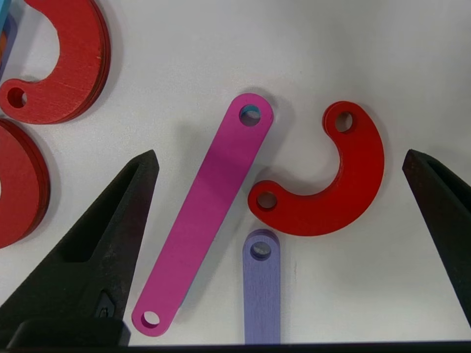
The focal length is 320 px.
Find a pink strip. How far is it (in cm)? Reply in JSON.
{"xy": [237, 141], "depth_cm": 14.1}
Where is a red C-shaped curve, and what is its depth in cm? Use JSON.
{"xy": [313, 214], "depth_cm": 14.8}
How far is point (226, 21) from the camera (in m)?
0.144
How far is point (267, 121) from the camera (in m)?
0.138
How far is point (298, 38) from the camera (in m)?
0.143
